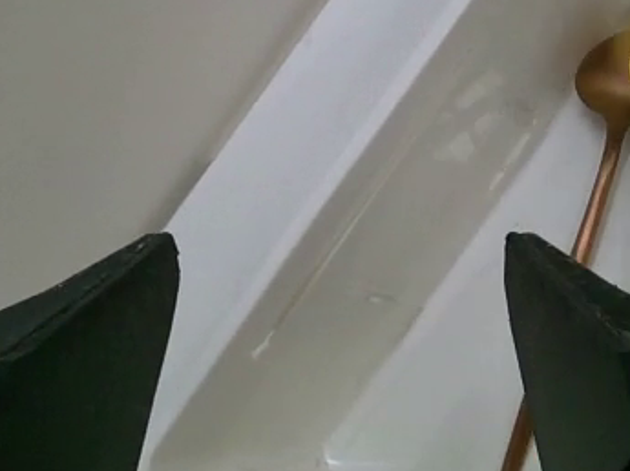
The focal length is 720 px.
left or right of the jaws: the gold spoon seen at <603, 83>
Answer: Right.
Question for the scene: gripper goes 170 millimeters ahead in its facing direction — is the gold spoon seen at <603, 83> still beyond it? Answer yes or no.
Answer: No.
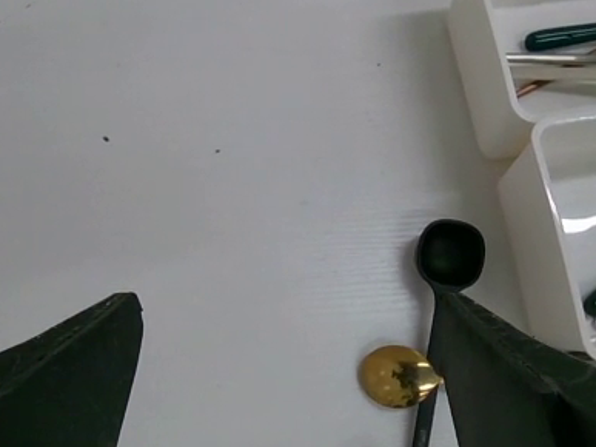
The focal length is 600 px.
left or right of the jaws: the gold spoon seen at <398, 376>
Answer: Right.
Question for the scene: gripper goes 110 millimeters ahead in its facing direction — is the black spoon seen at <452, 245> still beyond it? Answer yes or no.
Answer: Yes.
